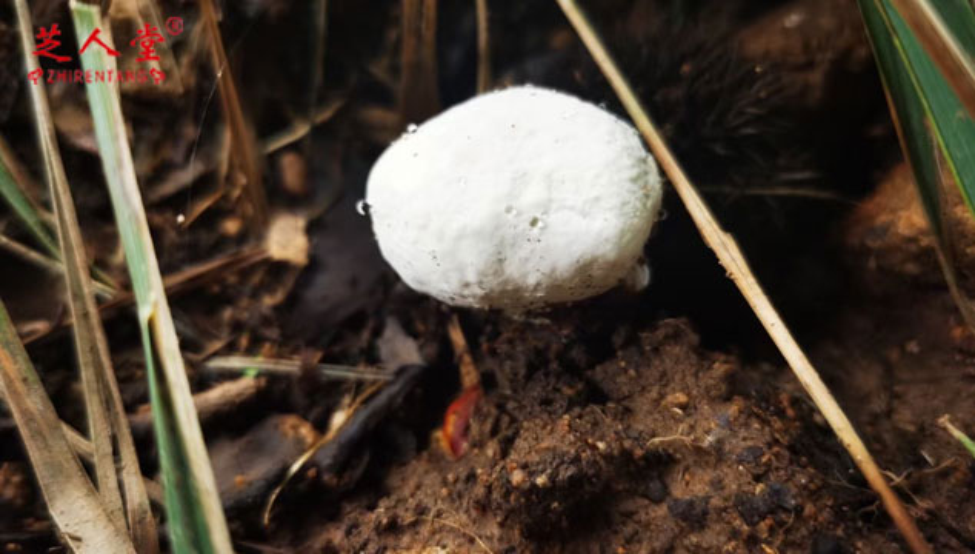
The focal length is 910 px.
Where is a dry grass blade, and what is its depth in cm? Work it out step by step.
Position in the image: (316, 450)
Edge pixels: (262, 520), (376, 383)
Span in pixels = sqrt((376 - 262)^2 + (520 - 383)^2) = 178 px
True span ≈ 2.4 cm
Depth = focal length * true span / span in pixels = 910 * 2.4 / 178 = 12.3 cm
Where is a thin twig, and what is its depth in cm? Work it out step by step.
Position in the image: (292, 368)
Edge pixels: (206, 362), (392, 374)
Span in pixels = sqrt((392 - 206)^2 + (374 - 362)^2) = 186 px
True span ≈ 2.8 cm
Depth = focal length * true span / span in pixels = 910 * 2.8 / 186 = 13.7 cm
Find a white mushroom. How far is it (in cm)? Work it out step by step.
Position in the image: (514, 200)
Edge pixels: (369, 213), (658, 191)
Span in pixels = sqrt((658 - 369)^2 + (213 - 191)^2) = 290 px
True span ≈ 3.7 cm
Depth = focal length * true span / span in pixels = 910 * 3.7 / 290 = 11.6 cm
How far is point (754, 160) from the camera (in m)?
0.139
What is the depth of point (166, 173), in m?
0.150
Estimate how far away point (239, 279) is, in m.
0.147
